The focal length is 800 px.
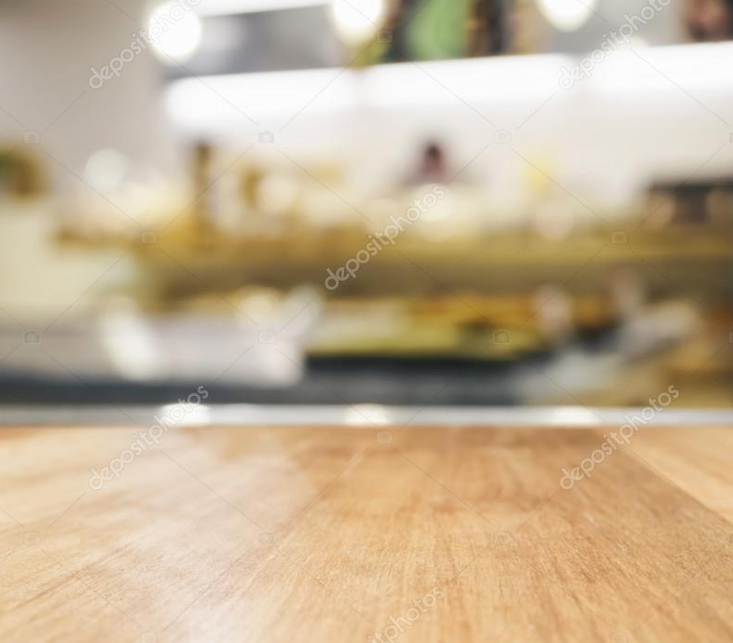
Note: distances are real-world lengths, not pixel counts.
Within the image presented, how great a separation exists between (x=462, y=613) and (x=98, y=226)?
3867 millimetres

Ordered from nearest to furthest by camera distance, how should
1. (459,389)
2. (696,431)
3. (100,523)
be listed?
(100,523)
(696,431)
(459,389)

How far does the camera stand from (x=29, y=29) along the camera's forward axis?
4140mm

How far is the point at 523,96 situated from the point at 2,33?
2.79 metres

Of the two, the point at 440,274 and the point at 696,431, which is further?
the point at 440,274

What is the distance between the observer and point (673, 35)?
338 cm

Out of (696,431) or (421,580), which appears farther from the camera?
(696,431)

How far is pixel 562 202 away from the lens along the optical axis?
11.2ft

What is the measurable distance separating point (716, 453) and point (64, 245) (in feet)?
12.4

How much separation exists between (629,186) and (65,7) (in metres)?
3.00

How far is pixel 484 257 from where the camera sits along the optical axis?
3.37 metres

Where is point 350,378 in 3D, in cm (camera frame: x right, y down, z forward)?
(-5, 18, 249)

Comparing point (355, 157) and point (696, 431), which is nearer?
point (696, 431)

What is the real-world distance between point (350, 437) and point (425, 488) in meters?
0.24

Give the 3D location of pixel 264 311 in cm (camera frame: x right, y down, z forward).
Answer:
(-46, -4, 358)

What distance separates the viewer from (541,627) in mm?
310

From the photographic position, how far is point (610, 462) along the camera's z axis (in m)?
0.63

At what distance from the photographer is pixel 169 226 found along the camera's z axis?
3676mm

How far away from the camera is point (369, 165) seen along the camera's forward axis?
12.6 ft

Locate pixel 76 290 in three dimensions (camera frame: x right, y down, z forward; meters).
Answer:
(-1.57, -0.17, 4.25)

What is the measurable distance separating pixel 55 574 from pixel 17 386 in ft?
7.10

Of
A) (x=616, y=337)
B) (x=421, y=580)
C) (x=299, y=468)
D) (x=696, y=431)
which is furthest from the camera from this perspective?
(x=616, y=337)

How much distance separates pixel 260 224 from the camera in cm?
356
